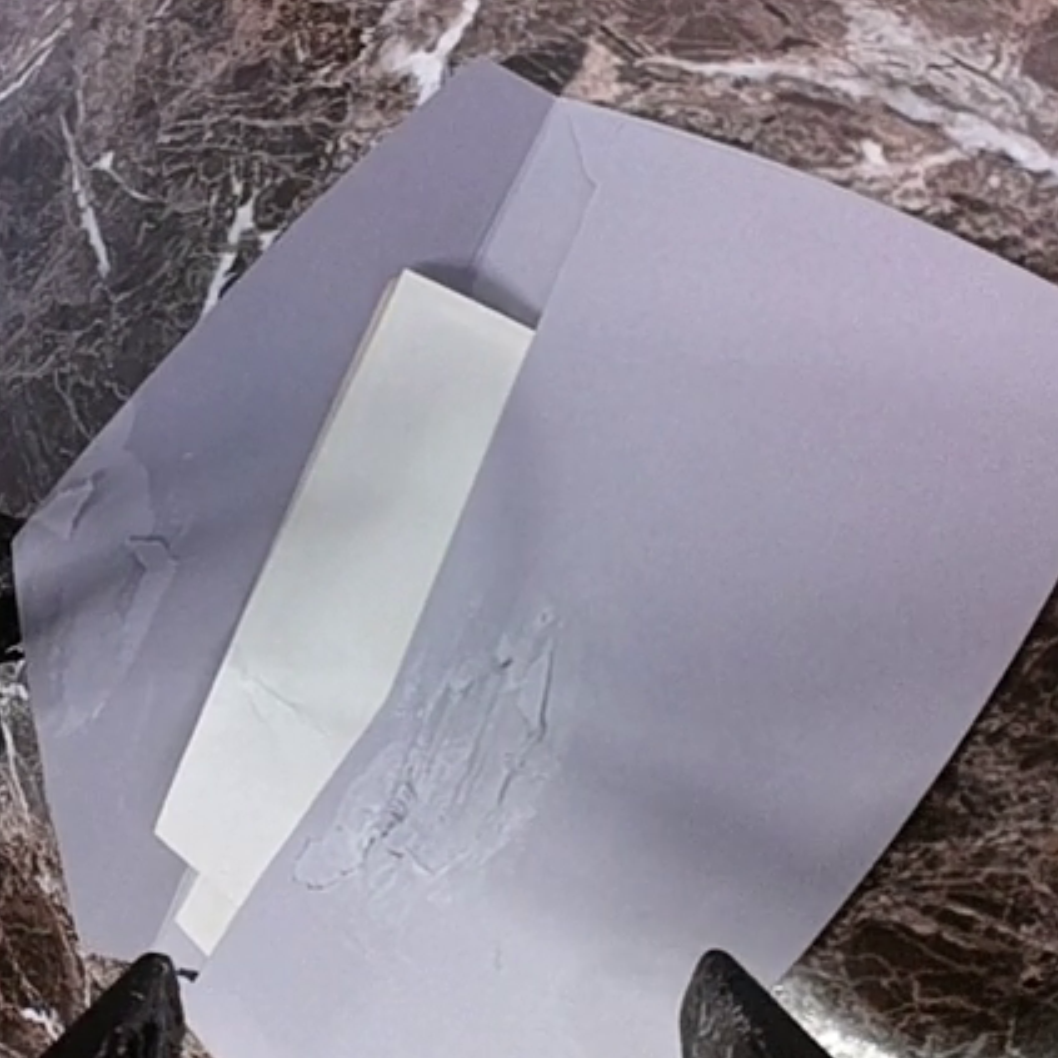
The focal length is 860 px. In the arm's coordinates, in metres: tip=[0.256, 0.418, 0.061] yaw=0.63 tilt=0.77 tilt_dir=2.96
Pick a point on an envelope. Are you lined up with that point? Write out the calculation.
Envelope: pixel (779, 463)
Where the gripper would land, going straight down: (593, 897)
Gap right in the picture ≈ 0.031 m
Gap up in the picture ≈ 0.069 m
Picture right, in the arm's axes = (cos(yaw), sin(yaw)) = (cos(0.63), sin(0.63)) = (0.808, 0.589)
Picture up, in the arm's axes = (-sin(yaw), cos(yaw)) = (-0.589, 0.808)
Move = gap right × picture right + gap up × picture up = 0.031 × (0.808, 0.589) + 0.069 × (-0.589, 0.808) = (-0.016, 0.074) m
New position = tip + move = (0.256, 0.418) + (-0.016, 0.074) = (0.240, 0.492) m
Distance to move = √((-0.016)² + 0.074²) = 0.076 m
Lined up (within 0.02 m)? 0.076 ≥ 0.02, so no
